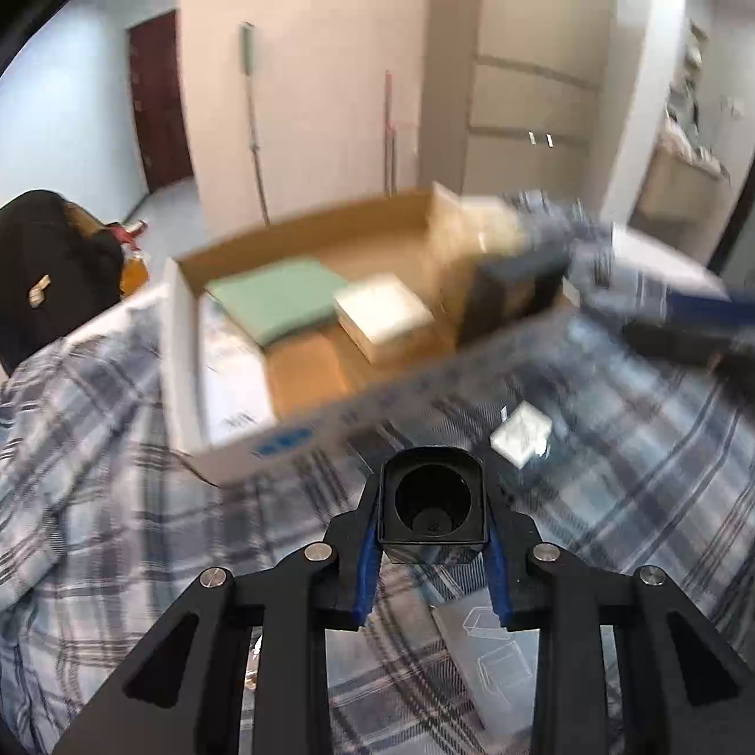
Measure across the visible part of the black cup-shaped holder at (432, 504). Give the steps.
True size ~ 3.0 cm
Edges: (379, 505), (484, 505)
Size in pixels = 484 - 379 = 105 px
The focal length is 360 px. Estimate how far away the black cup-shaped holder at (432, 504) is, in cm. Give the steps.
Depth = focal length * true size / size in pixels = 360 * 3.0 / 105 = 10.3 cm
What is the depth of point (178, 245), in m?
1.761
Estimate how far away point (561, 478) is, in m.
0.174
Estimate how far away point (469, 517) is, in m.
0.097
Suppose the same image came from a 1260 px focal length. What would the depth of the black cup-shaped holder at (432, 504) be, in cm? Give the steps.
Depth = focal length * true size / size in pixels = 1260 * 3.0 / 105 = 36.0 cm
